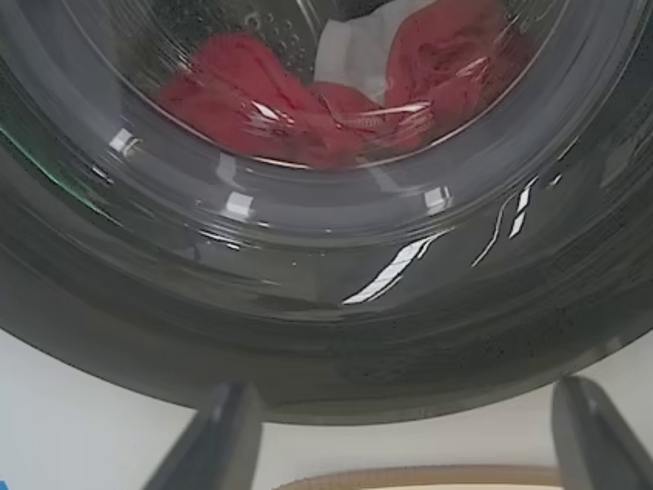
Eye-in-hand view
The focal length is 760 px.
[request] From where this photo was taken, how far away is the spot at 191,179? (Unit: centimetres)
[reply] 39.5 centimetres.
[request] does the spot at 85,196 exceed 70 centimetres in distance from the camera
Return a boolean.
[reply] False
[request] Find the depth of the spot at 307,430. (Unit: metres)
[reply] 0.455 metres.
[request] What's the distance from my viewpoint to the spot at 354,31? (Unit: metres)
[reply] 0.468 metres.
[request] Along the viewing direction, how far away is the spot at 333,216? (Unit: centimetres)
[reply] 40.0 centimetres.
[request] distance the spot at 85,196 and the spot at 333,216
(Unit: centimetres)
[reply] 12.2 centimetres.
